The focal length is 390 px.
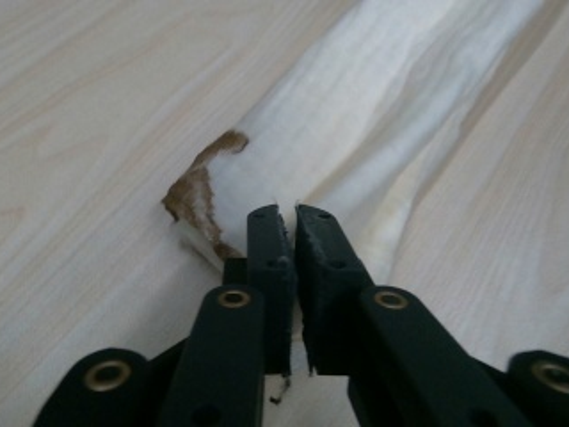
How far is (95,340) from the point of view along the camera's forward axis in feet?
0.401

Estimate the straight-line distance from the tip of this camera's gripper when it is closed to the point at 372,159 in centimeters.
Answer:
3.7

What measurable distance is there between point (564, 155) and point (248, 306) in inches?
6.34

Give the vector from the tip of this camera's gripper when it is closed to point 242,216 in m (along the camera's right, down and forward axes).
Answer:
(-0.013, -0.007, 0.000)

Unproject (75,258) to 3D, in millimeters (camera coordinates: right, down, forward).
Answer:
(-75, 16, 132)

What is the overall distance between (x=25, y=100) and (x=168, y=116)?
0.062 metres

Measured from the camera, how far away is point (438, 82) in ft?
0.472

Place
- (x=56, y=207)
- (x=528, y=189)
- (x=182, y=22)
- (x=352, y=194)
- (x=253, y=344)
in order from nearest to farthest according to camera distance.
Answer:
(x=253, y=344), (x=352, y=194), (x=56, y=207), (x=528, y=189), (x=182, y=22)

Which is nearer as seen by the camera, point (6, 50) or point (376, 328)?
point (376, 328)

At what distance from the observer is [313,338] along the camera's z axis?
0.267ft

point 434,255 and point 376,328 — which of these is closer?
point 376,328

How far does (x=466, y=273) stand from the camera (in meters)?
0.143

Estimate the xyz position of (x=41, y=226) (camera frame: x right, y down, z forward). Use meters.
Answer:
(-0.089, 0.005, 0.135)

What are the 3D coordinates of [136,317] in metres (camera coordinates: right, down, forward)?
(-0.050, 0.035, 0.126)

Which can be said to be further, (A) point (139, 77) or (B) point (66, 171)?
(A) point (139, 77)

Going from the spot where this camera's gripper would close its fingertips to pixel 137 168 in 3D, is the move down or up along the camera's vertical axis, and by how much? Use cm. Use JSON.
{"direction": "up", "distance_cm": 2.5}

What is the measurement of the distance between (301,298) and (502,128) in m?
0.129

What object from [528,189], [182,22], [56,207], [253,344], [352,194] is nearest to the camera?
[253,344]

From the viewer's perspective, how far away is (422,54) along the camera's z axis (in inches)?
6.00

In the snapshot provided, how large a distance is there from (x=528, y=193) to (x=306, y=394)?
116 millimetres

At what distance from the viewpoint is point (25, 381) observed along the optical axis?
0.116 metres

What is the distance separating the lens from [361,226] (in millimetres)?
120

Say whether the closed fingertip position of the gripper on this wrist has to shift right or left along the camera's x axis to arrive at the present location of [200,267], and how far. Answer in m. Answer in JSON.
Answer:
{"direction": "left", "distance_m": 0.031}

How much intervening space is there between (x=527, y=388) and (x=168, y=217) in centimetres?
11.6

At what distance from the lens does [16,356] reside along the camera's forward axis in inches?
4.65

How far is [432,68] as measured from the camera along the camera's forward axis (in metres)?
0.148

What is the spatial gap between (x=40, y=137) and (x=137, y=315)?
85 mm
